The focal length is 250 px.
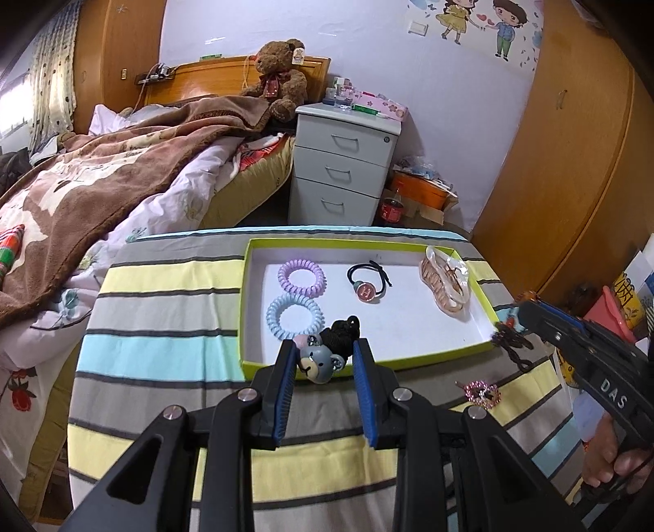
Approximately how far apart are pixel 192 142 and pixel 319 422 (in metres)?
0.79

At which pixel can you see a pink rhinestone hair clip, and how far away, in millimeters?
(479, 392), 201 millimeters

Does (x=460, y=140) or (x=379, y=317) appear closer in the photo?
(x=379, y=317)

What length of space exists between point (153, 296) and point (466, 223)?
5.162 feet

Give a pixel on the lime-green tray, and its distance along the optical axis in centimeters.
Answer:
(437, 355), 20.3 centimeters

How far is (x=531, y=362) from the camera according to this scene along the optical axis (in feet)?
0.78

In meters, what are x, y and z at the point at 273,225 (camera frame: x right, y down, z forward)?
(-0.237, -0.268, 1.165)

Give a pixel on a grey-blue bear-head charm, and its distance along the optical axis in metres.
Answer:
[317, 362], 0.113 metres

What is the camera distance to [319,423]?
0.577 ft

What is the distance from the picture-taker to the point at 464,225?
4.415ft

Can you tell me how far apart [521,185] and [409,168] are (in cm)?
58.1

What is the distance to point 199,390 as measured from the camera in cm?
17.5

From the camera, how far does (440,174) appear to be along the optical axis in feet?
3.94

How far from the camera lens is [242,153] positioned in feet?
2.52

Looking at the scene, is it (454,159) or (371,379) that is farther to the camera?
(454,159)

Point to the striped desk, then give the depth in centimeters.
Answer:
(164, 327), 20.6 centimeters

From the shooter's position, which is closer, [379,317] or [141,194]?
[379,317]

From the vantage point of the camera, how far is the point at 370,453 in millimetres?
162

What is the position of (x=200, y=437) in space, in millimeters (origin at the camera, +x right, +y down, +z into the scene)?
(-38, 48, 59)

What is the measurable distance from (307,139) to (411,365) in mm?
915

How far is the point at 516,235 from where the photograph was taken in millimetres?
801

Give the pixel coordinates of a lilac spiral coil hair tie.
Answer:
[301, 277]
